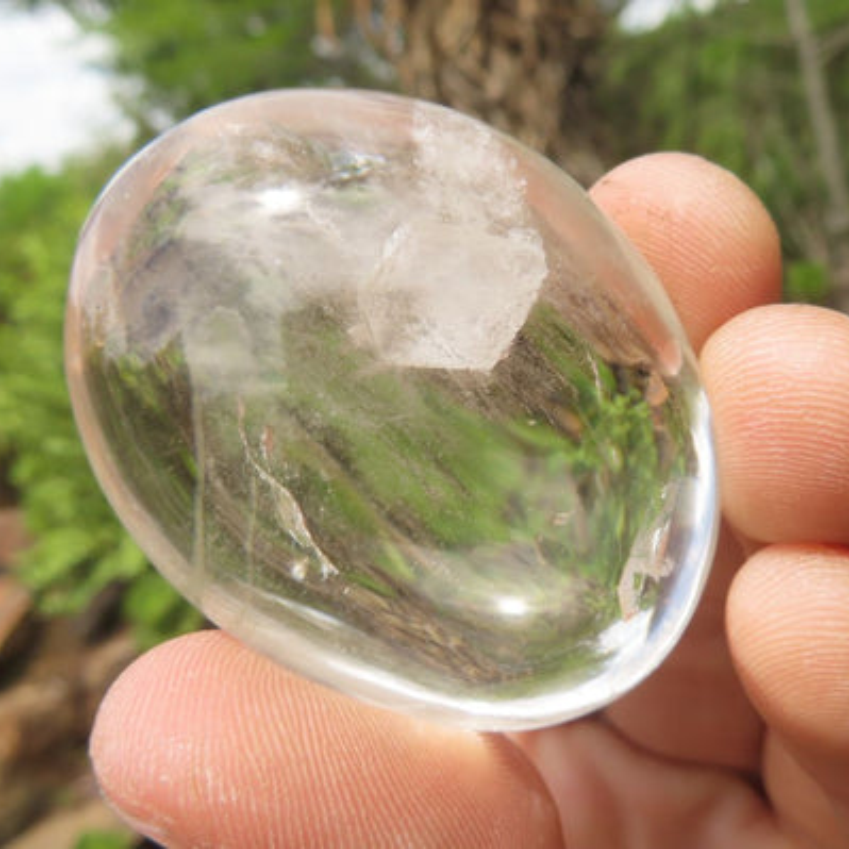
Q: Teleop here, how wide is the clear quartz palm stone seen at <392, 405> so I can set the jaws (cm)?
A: That'd be about 4.5 cm.
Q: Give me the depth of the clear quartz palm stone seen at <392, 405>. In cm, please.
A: Depth: 7.8 cm.
